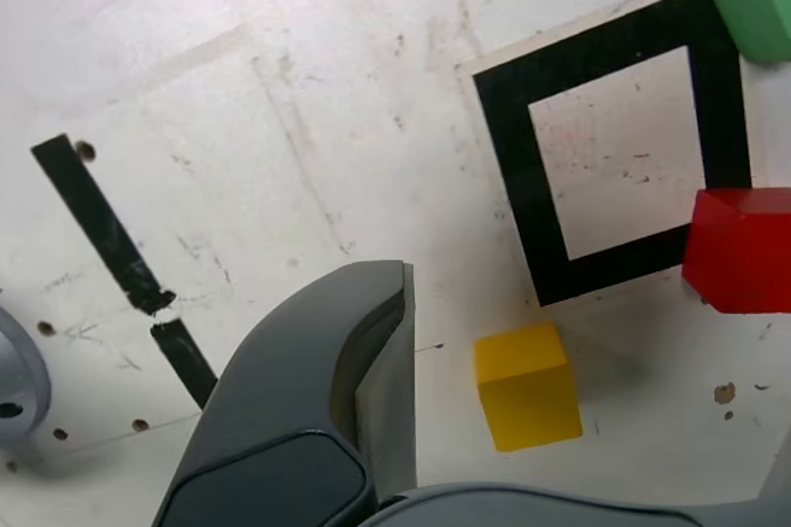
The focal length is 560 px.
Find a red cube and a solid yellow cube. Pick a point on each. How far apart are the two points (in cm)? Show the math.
Red cube: at (768, 245), depth ~ 19.9 cm
Solid yellow cube: at (526, 375), depth ~ 23.6 cm
Offset in the image plane ~ 9.4 cm
Depth offset = 23.6 - 19.9 = 3.7 cm
Straight-line distance = sqrt(offset in the image plane**2 + depth offset**2) = sqrt(9.4**2 + 3.7**2) = 10.1 cm
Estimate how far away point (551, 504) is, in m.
0.06
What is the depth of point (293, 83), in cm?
22.4
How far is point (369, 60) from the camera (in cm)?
21.8
